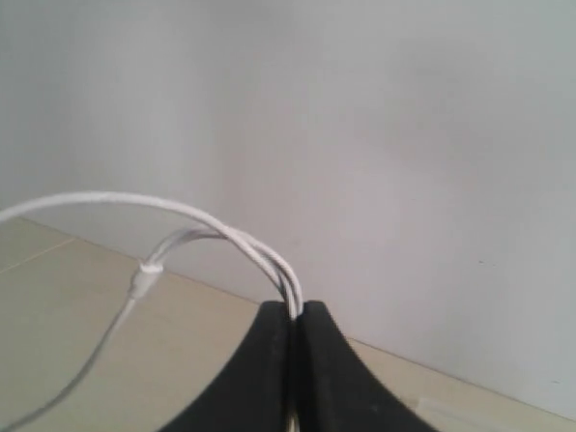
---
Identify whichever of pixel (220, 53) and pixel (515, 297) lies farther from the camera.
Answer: Pixel (220, 53).
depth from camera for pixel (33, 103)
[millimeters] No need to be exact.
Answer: 894 mm.
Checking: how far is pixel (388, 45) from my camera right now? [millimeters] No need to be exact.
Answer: 478 mm.
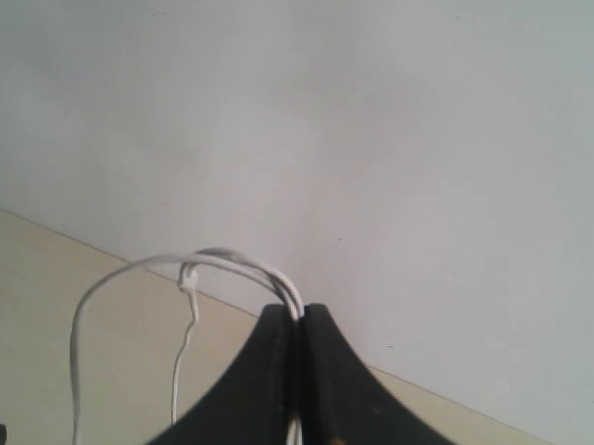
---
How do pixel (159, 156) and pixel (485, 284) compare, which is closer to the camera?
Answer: Pixel (485, 284).
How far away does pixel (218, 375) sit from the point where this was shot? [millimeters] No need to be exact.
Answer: 583 mm.
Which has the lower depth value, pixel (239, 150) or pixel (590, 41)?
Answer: Pixel (590, 41).
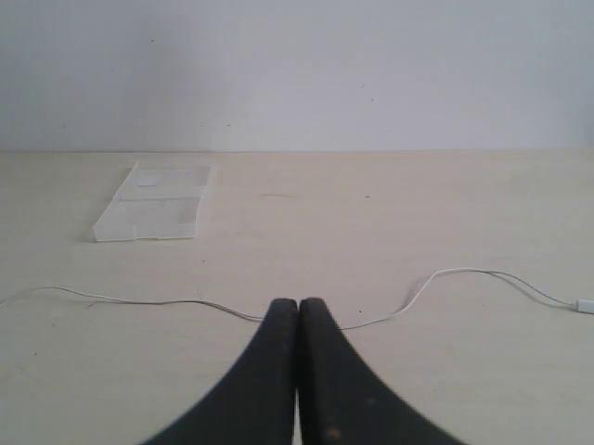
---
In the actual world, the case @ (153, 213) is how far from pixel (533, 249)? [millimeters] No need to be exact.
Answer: 434 mm.
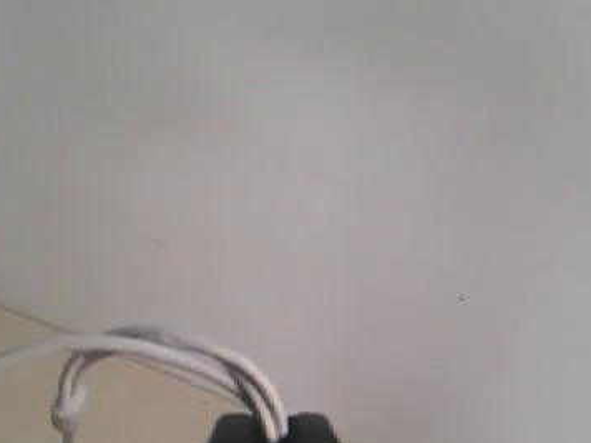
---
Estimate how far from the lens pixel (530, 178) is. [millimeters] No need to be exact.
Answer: 485 mm.
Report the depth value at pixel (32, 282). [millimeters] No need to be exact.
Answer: 737 mm.
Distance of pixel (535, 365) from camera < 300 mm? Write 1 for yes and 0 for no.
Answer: 0
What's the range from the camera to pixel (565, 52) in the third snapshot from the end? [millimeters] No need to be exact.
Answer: 378 mm.
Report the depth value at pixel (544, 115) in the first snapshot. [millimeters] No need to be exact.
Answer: 424 mm.
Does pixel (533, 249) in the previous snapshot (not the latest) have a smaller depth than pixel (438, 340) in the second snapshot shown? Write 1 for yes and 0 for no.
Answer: 1
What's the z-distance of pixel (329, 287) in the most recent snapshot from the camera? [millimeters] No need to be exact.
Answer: 589 mm.
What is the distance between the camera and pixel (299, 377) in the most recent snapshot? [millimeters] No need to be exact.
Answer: 642 mm.
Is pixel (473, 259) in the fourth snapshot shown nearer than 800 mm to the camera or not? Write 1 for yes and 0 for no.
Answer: 1
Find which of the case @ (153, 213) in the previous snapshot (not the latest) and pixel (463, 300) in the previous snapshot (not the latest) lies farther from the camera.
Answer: The case @ (153, 213) in the previous snapshot (not the latest).
